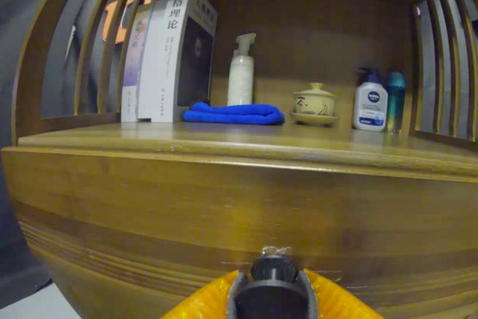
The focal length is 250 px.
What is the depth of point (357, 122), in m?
0.43
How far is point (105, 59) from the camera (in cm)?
25.9
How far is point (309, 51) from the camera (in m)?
0.43
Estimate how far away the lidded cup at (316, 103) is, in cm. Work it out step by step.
Actual size ≈ 6.9 cm
Opposite edges: (293, 102), (335, 105)
Size in the image = √((335 − 293)² + (105 − 102)²) = 42 px
Depth = focal length × actual size ÷ size in the image = 250 × 6.9 ÷ 42 = 41.1 cm
